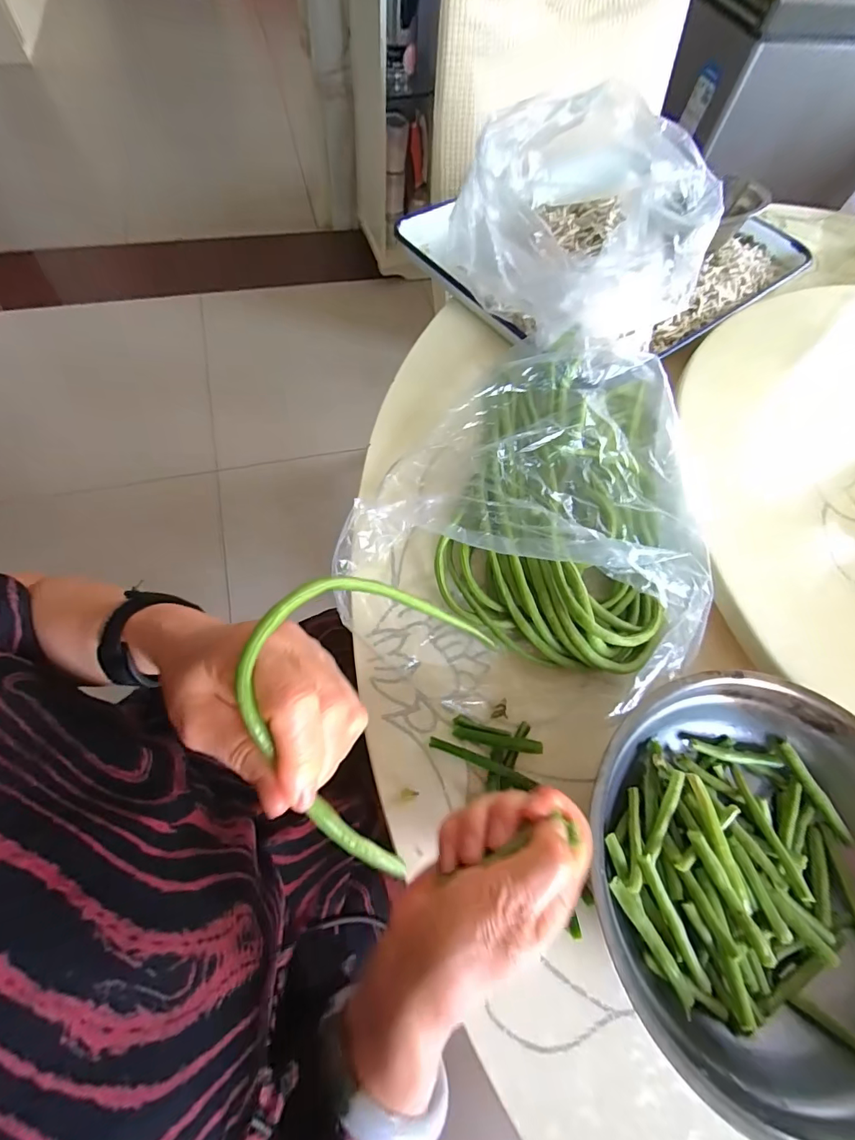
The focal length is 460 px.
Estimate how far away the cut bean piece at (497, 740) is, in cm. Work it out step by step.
Endpoints: (452, 731), (542, 748)
Actual span ≈ 6.5 cm
Apparent span = √((542 - 452)² + (748 - 731)²) = 92 px
Distance from the camera = focal length × actual span / apparent span = 460 × 6.5 / 92 = 32.5 cm
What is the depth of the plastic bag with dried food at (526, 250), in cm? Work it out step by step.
Endpoints: (451, 214), (722, 213)
Actual span ≈ 27.0 cm
Apparent span = √((722 - 451)² + (214 - 213)²) = 271 px
Distance from the camera = focal length × actual span / apparent span = 460 × 27.0 / 271 = 45.8 cm
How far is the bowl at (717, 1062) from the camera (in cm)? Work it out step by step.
Endpoints: (749, 673), (749, 1139)
Actual span ≈ 28.1 cm
Apparent span = 1139 - 673 = 466 px
Distance from the camera = focal length × actual span / apparent span = 460 × 28.1 / 466 = 27.7 cm
